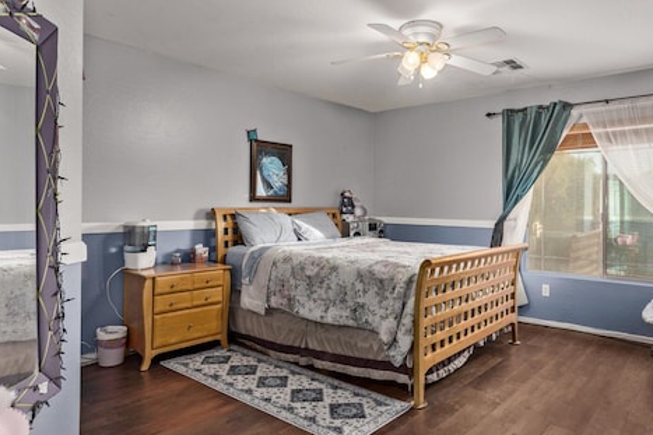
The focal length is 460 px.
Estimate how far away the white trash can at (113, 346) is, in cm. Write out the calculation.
Opposite edges: (111, 325), (111, 367)
Actual span ≈ 29.8 cm
Span in pixels = 367 - 325 = 42 px
Depth = focal length * actual span / span in pixels = 460 * 29.8 / 42 = 326.4 cm
